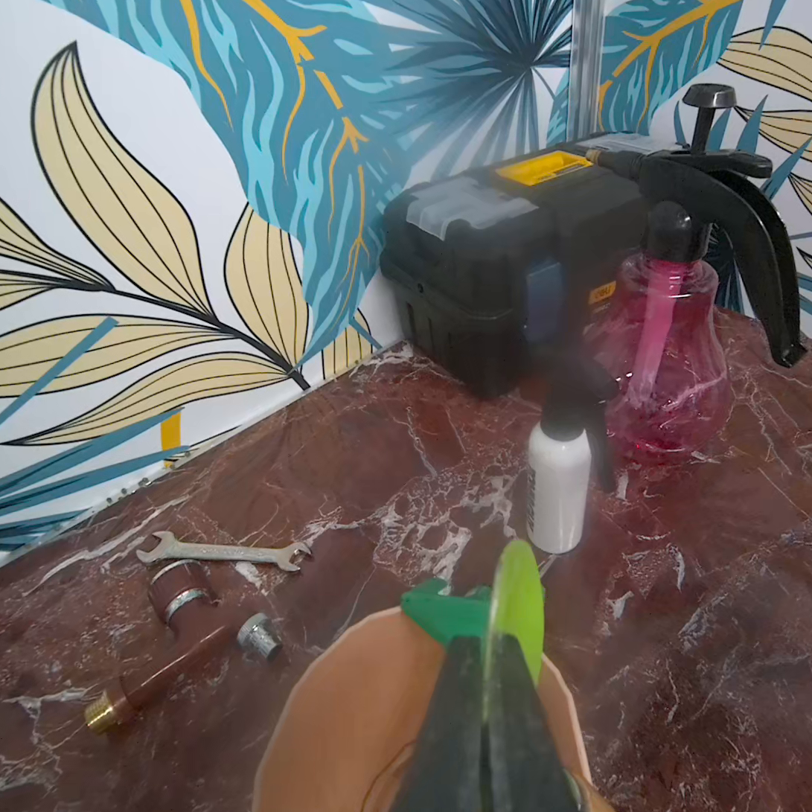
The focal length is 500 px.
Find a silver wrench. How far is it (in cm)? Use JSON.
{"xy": [280, 554], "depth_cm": 42.2}
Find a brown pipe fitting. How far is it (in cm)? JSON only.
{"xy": [181, 595], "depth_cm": 36.6}
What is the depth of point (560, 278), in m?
0.525
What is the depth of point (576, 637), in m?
0.368
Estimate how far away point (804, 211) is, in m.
0.644
